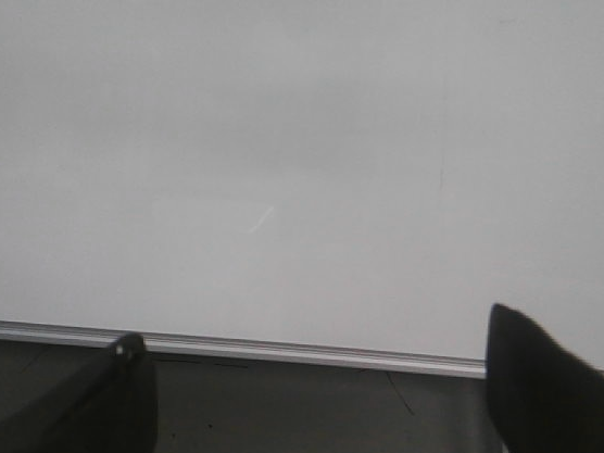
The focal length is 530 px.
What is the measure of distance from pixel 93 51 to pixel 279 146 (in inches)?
4.59

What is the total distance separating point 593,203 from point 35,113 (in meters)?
0.347

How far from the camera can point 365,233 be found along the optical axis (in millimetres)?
354

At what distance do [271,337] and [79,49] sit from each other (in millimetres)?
233

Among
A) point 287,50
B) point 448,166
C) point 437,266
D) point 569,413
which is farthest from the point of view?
point 437,266

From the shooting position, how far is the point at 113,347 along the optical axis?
0.107m

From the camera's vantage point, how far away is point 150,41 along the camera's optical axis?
0.301 m

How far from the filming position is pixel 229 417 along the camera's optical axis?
1.038 m

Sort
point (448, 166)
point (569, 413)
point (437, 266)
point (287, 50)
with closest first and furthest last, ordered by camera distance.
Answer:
point (569, 413), point (287, 50), point (448, 166), point (437, 266)

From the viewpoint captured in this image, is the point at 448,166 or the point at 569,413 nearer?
the point at 569,413

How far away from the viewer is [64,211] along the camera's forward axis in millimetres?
363

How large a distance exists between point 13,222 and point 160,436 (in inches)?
30.21

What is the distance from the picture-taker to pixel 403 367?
40.5 centimetres

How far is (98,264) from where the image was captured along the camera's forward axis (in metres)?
0.383

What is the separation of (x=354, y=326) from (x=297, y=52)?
7.90 inches

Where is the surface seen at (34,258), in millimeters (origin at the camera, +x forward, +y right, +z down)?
(385, -188, 22)

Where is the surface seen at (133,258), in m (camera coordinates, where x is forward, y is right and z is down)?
(0.378, -0.118, 0.022)

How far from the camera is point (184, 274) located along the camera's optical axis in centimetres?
38.2

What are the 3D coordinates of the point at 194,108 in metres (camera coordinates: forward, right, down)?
(0.319, -0.063, -0.070)

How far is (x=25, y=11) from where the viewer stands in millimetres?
297

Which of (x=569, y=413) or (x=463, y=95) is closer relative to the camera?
(x=569, y=413)

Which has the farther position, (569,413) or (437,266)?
(437,266)

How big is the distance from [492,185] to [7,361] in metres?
1.091
